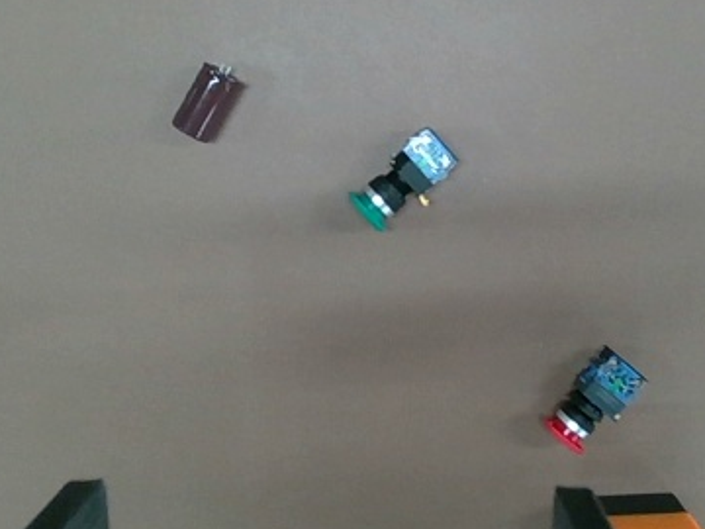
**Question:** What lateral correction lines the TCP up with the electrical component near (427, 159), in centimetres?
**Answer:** 4.3 to the right

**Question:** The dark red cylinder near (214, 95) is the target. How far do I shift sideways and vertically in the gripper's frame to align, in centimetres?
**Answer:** 10.7 to the left, then 10.9 up

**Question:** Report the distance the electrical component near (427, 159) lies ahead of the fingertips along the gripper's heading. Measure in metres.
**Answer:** 0.383

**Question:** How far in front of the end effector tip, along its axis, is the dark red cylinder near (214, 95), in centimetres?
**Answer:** 38.8

